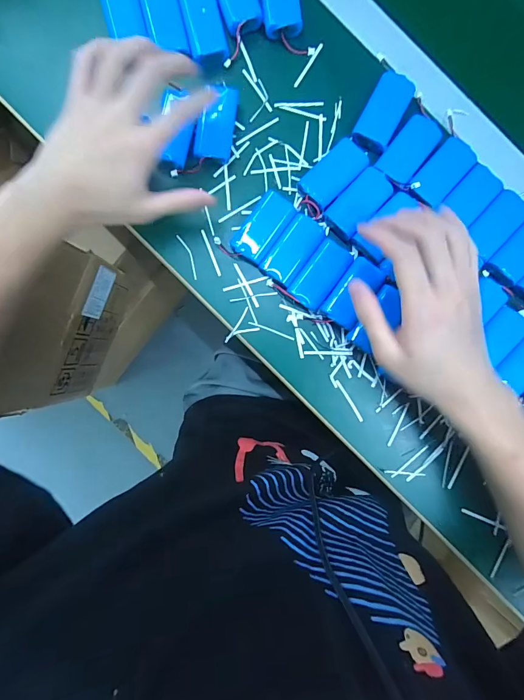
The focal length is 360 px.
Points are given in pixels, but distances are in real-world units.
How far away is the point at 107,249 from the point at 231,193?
0.299m

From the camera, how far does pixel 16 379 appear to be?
1.313 feet

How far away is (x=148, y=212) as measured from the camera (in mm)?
326

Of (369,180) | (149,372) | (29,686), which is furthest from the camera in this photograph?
(149,372)

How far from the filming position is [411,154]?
36.6 centimetres

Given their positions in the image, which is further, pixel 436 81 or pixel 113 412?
pixel 113 412

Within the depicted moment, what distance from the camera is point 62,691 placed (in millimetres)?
161

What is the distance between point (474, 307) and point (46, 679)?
0.338 m

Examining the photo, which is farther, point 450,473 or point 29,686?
point 450,473

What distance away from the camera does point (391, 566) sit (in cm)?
31.6

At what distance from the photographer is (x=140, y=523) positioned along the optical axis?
0.288 metres

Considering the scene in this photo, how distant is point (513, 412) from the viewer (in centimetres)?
28.1

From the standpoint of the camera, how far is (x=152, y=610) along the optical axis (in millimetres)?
203

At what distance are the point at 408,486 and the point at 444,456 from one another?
0.048 m

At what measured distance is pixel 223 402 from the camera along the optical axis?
0.565 metres

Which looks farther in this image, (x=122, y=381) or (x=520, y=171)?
(x=122, y=381)

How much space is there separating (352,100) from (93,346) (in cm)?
45.7

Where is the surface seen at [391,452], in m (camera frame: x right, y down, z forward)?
(0.135, 0.107, 0.380)

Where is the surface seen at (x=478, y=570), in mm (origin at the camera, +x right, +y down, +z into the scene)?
(226, 230, 381)

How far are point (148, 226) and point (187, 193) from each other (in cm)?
6.6

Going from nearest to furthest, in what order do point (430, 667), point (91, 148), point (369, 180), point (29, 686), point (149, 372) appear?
point (29, 686), point (430, 667), point (91, 148), point (369, 180), point (149, 372)

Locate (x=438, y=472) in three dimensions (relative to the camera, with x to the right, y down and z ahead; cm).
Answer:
(18.4, 12.8, 38.0)

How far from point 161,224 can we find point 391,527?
390 mm
